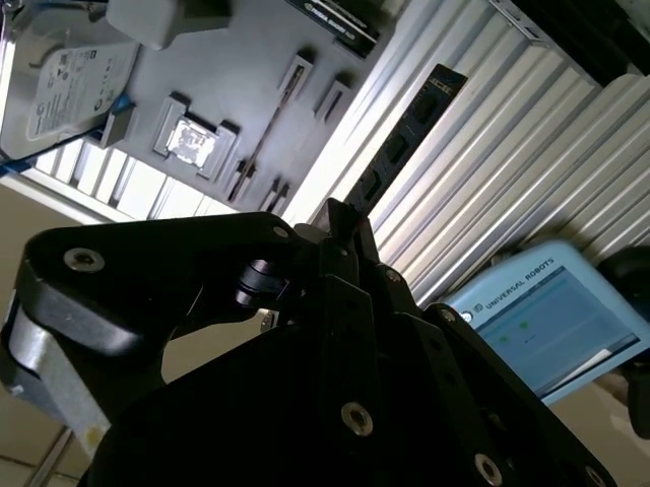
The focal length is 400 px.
Question: Is the spot at pixel (462, 315) located more distant from the camera compared to the ram @ (404, 136)? Answer yes or no.
Answer: Yes

Question: Which has the larger depth value, the spot at pixel (346, 121) or the spot at pixel (402, 251)?
Answer: The spot at pixel (402, 251)

Question: So how far away from us is the spot at pixel (320, 266) in this picture?
Answer: 107 millimeters

Question: From the camera's point of view, how much farther is the spot at pixel (134, 156) than the spot at pixel (95, 404)?
Answer: 310 millimeters

Question: From where this photo was taken, how far away is the spot at pixel (319, 188)?
Answer: 390 millimeters

